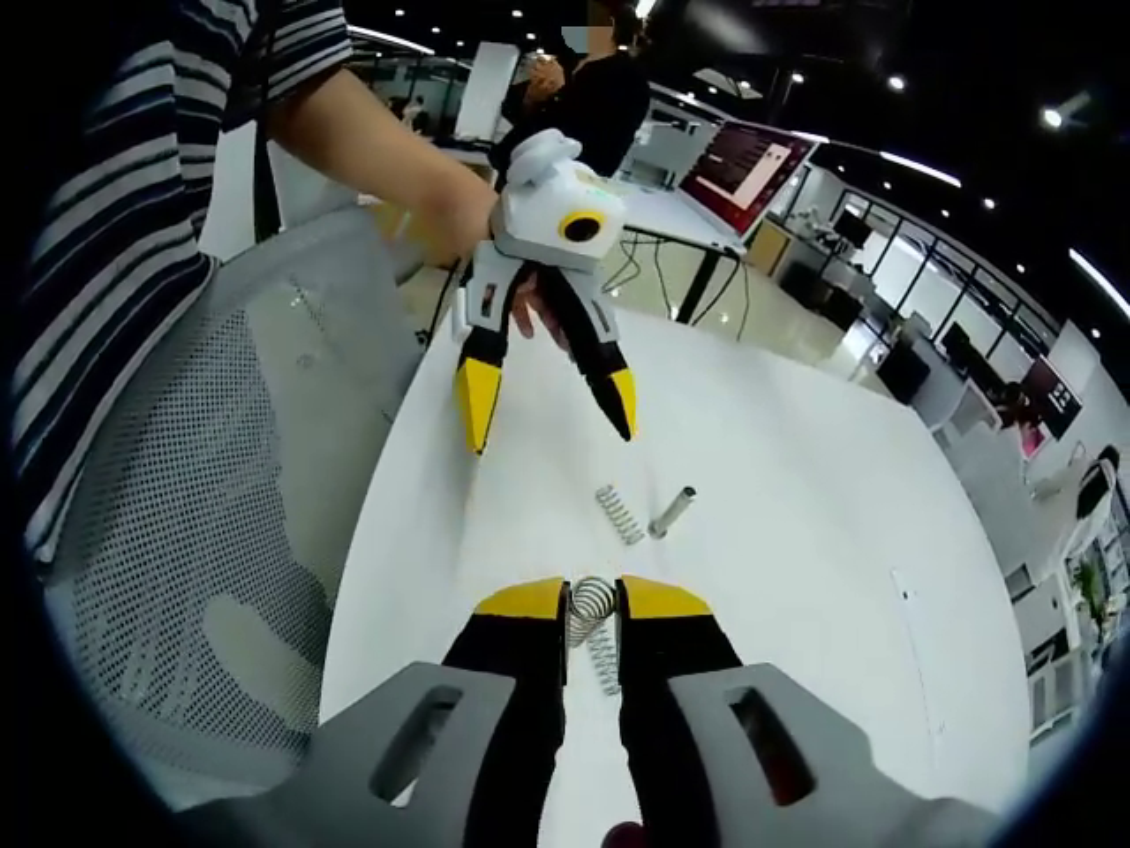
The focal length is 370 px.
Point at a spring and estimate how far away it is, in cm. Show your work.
Location: (610, 502)
Endpoints: (601, 487), (637, 542)
Apparent span = √((637 − 601)² + (542 − 487)²) = 66 px
Physical span ≈ 5.4 cm
Distance from the camera = focal length × physical span ÷ apparent span = 370 × 5.4 ÷ 66 = 30.3 cm
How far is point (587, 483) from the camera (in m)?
0.313
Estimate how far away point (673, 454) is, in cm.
36.6
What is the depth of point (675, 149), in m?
3.951
